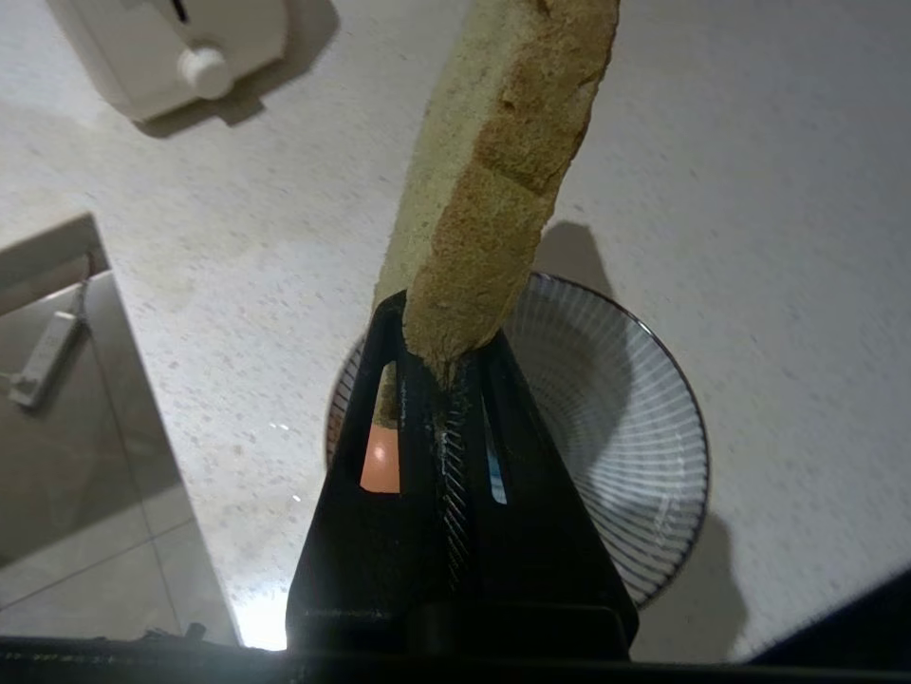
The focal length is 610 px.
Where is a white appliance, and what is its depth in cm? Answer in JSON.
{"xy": [165, 50], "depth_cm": 35.8}
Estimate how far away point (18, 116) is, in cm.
45.3
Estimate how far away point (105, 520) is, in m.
0.325
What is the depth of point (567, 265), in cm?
37.0
